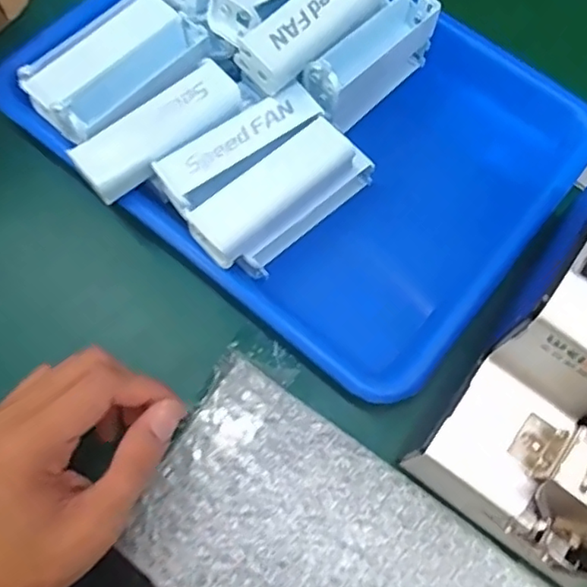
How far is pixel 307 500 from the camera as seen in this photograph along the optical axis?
1.070 ft

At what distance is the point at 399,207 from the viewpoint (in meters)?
0.394

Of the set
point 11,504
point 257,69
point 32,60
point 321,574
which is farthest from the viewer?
point 32,60

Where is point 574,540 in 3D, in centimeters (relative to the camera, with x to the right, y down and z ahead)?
(11.9, 10.4, 24.4)

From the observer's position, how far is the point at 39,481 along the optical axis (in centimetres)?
28.0

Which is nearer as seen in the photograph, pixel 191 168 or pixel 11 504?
pixel 11 504

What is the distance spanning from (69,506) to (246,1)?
281 millimetres

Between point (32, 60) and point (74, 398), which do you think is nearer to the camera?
point (74, 398)

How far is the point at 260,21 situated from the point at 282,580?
305 millimetres

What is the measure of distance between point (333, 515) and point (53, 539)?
13.9 cm

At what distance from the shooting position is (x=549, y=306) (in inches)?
8.34

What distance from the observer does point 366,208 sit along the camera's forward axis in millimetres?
392

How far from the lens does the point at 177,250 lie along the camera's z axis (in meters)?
0.365

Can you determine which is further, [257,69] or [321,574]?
[257,69]

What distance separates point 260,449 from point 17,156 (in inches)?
10.37

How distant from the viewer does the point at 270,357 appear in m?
0.355

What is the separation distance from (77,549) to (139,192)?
0.197 m

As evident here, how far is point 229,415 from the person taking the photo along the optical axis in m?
0.341

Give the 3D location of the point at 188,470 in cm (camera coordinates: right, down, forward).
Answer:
(-5.6, 9.7, 33.1)

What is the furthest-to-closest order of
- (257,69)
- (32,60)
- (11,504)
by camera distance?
(32,60) → (257,69) → (11,504)

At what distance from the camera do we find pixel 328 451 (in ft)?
1.095

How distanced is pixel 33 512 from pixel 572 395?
0.251 metres

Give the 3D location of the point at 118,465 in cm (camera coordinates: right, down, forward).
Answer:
(-8.3, 8.3, 29.5)
